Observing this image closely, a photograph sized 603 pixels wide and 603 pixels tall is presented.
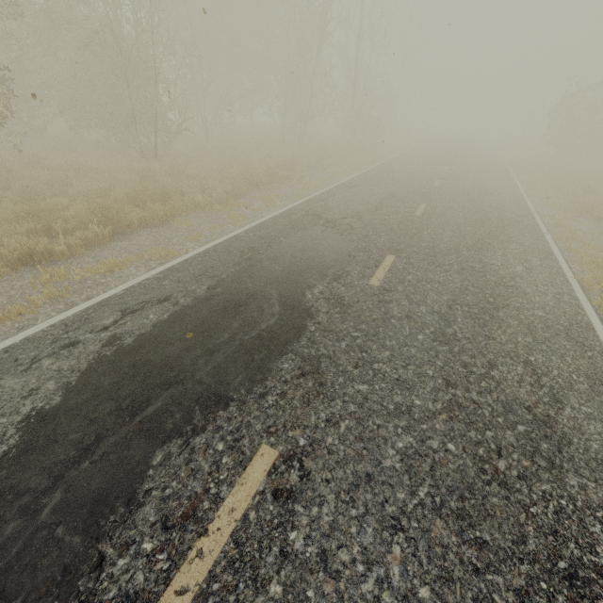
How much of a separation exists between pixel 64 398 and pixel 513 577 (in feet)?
13.6

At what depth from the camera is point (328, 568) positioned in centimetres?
208

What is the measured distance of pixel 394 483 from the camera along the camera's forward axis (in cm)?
259

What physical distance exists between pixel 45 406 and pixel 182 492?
69.4 inches

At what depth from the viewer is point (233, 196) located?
400 inches

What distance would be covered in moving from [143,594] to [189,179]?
12141 mm

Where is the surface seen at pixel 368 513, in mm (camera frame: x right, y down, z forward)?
(532, 1676, 2379)

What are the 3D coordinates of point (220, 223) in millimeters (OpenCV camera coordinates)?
(-2209, -2107, 8172)

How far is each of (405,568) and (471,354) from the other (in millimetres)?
2757

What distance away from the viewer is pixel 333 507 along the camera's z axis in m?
2.40

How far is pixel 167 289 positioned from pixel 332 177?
37.0 ft

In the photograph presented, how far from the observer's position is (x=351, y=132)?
2553 cm

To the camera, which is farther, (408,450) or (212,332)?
(212,332)

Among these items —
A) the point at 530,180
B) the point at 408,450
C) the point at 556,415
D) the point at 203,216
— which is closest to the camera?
the point at 408,450

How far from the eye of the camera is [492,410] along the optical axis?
3.34 metres

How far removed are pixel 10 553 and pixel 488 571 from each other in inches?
130

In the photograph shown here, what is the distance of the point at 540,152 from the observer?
28922 mm

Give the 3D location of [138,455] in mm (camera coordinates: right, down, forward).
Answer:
(-1423, 1341, 2625)

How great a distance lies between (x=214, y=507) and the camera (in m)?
2.33

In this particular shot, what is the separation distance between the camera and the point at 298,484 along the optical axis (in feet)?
8.25

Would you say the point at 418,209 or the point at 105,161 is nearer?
the point at 418,209

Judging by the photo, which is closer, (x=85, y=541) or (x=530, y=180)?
(x=85, y=541)

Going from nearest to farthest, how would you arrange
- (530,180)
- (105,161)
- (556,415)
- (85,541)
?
(85,541)
(556,415)
(105,161)
(530,180)
